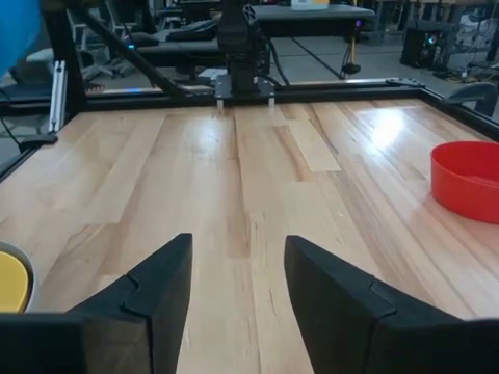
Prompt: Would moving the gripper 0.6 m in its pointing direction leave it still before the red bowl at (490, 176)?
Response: No.

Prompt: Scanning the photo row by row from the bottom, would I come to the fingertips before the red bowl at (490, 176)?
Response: Yes.

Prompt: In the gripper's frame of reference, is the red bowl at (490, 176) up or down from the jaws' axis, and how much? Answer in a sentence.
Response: The TCP, moving up or down in the gripper's frame to center on the red bowl at (490, 176), needs to go 0.068 m down.

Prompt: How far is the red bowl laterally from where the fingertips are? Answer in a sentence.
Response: Seen from the wrist camera, the red bowl is offset from the fingertips by 0.314 m to the right.

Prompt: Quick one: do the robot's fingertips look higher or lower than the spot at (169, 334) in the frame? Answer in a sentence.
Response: The robot's fingertips are higher in the frame.

